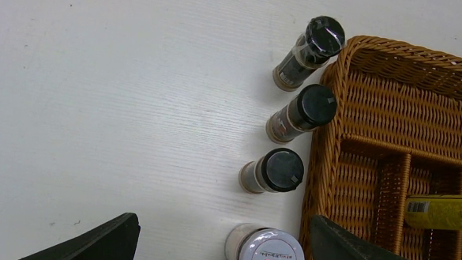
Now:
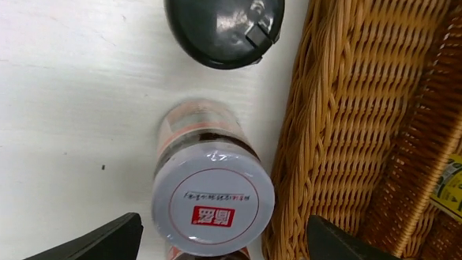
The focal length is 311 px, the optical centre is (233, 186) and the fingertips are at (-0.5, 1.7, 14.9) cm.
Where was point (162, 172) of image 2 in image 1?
[244, 246]
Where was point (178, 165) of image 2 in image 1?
[254, 240]
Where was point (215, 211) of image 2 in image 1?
out of view
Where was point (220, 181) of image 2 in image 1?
[276, 245]
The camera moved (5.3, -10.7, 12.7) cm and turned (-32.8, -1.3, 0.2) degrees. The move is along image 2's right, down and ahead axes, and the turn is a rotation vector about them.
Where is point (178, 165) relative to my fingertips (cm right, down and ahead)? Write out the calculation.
Same point in image 1: (254, 240)
Lens distortion: small
With the camera's turn undone = (254, 240) rotated by (32.8, 1.3, -0.2) degrees = (263, 54)
Disparity in y = 54 - 165 = -111 px
Pixels from centre = 54 - 186 = -132 px
Depth = (focal length · move down - pixels from centre · move ahead) / disparity = (311 · (-10.7) - (-132) · 12.7) / (-111) = (-3327.7 - (-1676.4)) / (-111) = -1651.3 / (-111) = 14.9 cm
Right of the camera = (x - centre x) · depth / focal length = (178 - 233) · 14.9 / 311 = -2.6 cm
Down from the camera = (y - centre y) · depth / focal length = (165 - 186) · 14.9 / 311 = -1.0 cm
From the fingertips = (right, down, depth) - fingertips = (-2.6, -1.0, 14.9) - (-0.5, 1.7, 14.9) = (-2.1, -2.7, 0.0) cm
Between the fingers? no
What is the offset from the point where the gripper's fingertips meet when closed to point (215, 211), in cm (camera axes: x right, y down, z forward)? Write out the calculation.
Same point in image 1: out of view, so can't triangulate
Depth by eye ≈ 15.1 cm
Right of the camera = (x - centre x) · depth / focal length = (215 - 233) · 15.1 / 311 = -0.9 cm
Down from the camera = (y - centre y) · depth / focal length = (211 - 186) · 15.1 / 311 = 1.2 cm
From the fingertips = (right, down, depth) - fingertips = (-0.9, 1.2, 15.1) - (-0.5, 1.7, 14.9) = (-0.4, -0.5, 0.2) cm
Between the fingers? yes
